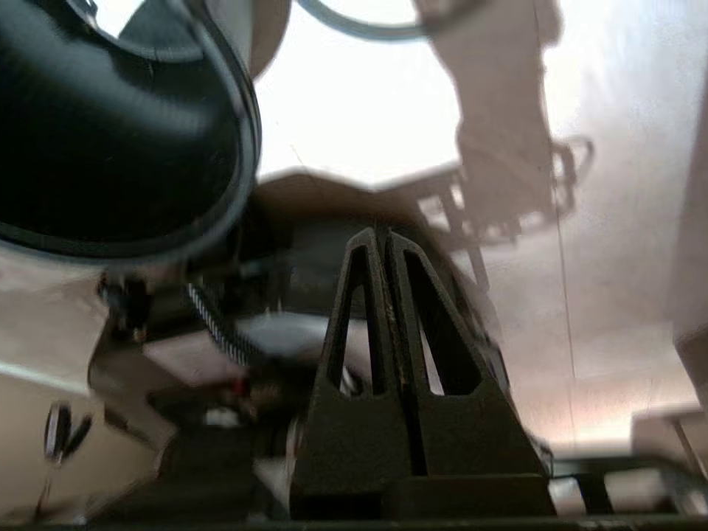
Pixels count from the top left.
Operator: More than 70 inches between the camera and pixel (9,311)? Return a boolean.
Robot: False
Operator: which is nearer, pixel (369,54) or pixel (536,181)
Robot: Pixel (369,54)
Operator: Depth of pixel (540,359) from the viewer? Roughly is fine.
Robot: 38 inches
